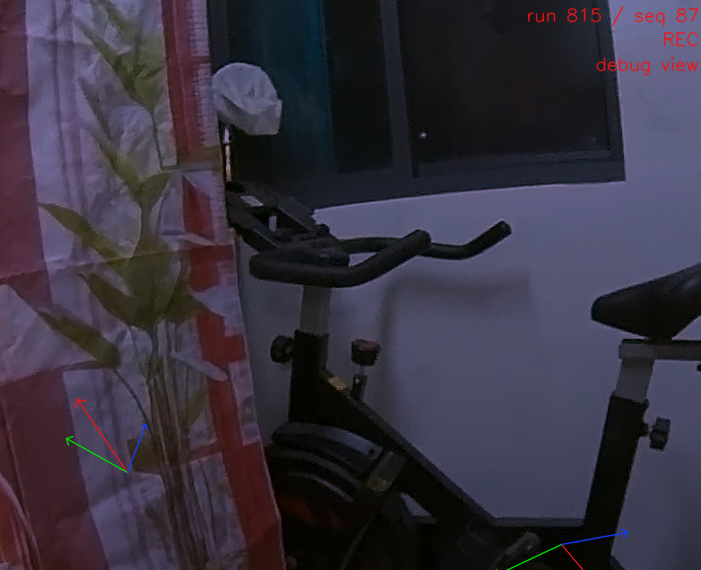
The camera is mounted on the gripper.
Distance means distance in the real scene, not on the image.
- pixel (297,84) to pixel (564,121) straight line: 72cm
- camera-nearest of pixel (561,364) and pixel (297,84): pixel (561,364)
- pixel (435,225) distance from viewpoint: 146cm
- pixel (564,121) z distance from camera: 145cm
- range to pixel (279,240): 123cm
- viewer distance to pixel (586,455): 134cm
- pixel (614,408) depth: 104cm
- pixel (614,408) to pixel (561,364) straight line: 32cm
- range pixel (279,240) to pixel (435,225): 38cm
